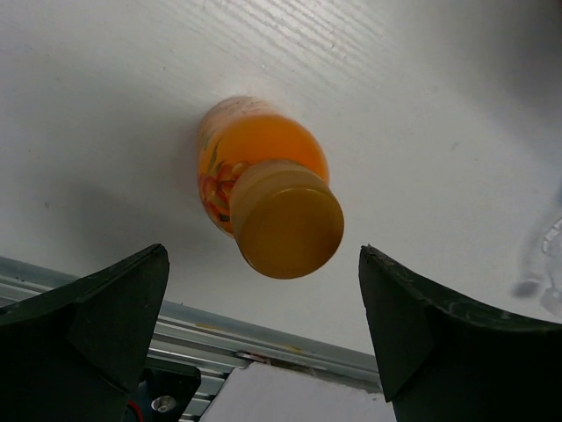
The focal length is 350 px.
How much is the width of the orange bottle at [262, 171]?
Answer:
5.8 centimeters
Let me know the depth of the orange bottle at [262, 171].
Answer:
12.5 centimeters
